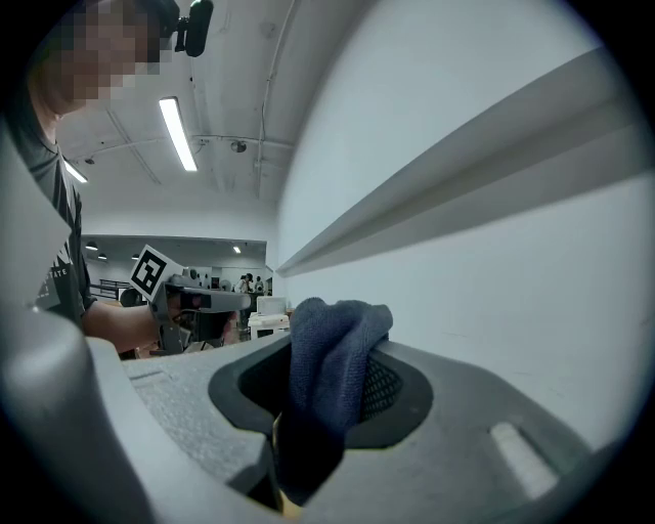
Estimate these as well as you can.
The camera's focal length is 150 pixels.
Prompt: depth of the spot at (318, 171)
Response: roughly 35.9 inches

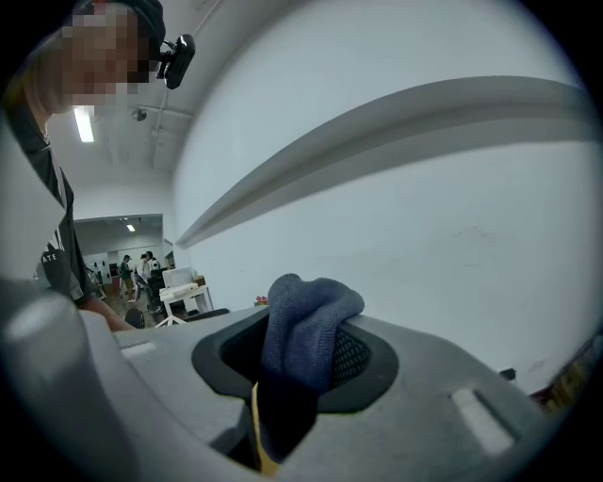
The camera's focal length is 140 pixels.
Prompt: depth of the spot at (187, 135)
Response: roughly 56.5 inches

